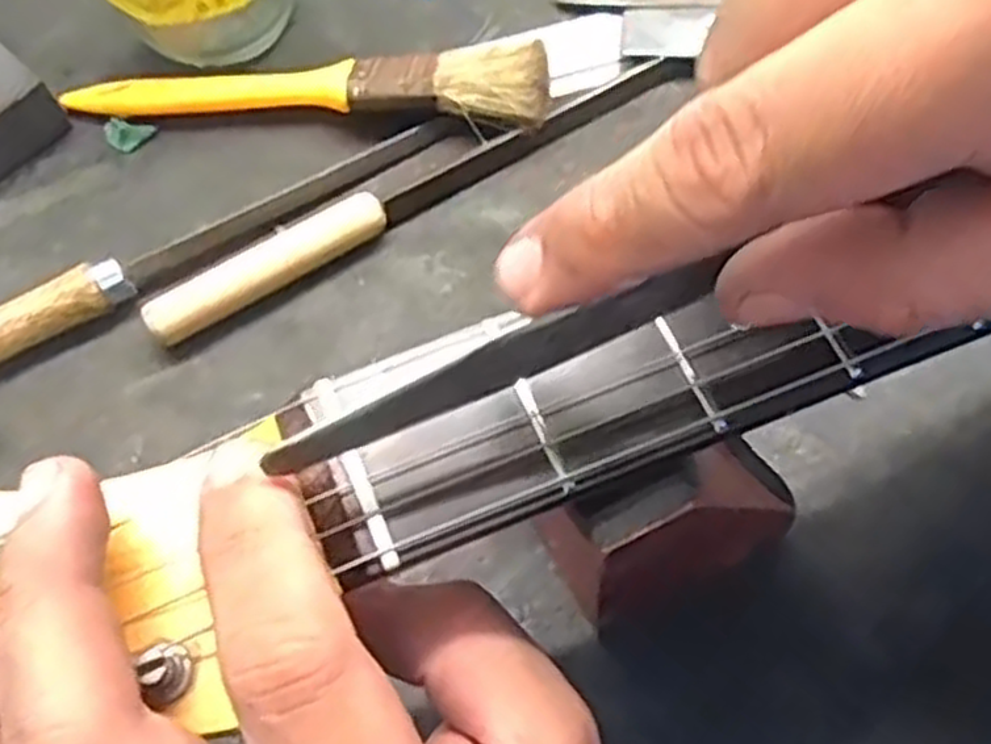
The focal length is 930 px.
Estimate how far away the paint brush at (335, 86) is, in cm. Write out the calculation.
Opposite edges: (62, 92), (550, 92)
Actual span parallel to the image plane ~ 18.5 cm
Span in pixels = 550 - 62 = 488 px
Depth = focal length * actual span / span in pixels = 930 * 18.5 / 488 = 35.3 cm
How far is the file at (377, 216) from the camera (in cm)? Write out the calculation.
Opposite edges: (147, 331), (662, 59)
Actual span parallel to the image plane ~ 21.3 cm
Span in pixels = sqrt((662 - 147)**2 + (331 - 59)**2) = 582 px
Depth = focal length * actual span / span in pixels = 930 * 21.3 / 582 = 34.0 cm
